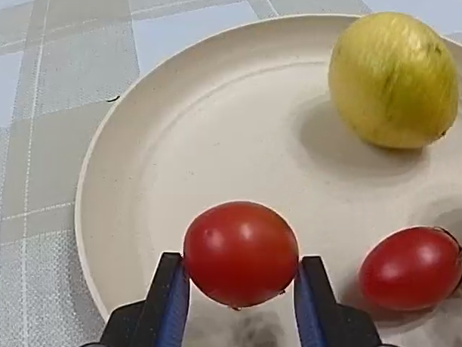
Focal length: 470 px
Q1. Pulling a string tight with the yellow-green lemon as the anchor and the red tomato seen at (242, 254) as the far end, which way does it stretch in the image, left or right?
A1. left

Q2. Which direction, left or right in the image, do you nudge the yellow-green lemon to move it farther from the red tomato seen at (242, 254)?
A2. right

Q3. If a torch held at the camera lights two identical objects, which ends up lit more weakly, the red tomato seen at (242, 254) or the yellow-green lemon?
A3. the yellow-green lemon

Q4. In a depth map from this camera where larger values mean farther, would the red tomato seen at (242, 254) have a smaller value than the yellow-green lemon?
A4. yes

